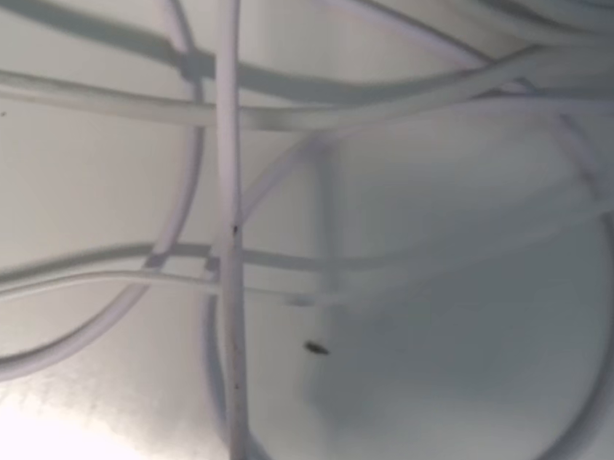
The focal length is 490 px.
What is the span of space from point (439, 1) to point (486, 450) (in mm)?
109

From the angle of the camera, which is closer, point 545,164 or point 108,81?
point 108,81

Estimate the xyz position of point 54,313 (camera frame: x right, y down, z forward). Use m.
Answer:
(-0.064, 0.020, 0.116)

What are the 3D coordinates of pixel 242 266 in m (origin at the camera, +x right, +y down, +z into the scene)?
(-0.017, 0.009, 0.124)

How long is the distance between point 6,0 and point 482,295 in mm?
139

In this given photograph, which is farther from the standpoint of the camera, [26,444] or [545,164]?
[545,164]

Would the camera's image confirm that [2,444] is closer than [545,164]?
Yes

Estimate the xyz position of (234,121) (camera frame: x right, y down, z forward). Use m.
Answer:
(-0.018, -0.025, 0.119)

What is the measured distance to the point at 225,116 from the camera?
118mm

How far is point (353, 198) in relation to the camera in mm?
129

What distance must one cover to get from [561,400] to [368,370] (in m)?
0.05

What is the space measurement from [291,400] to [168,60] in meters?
0.09

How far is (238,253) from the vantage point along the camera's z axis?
124 millimetres

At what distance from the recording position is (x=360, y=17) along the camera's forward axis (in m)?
0.13

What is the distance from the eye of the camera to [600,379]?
0.14 m

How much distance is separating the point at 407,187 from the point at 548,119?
3.9 centimetres

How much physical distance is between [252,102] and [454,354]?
8.0 cm

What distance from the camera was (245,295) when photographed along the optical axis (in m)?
0.12

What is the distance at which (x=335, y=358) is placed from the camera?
130mm

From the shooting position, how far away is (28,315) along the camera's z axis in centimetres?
11.5

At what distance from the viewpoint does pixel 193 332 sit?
4.85 inches
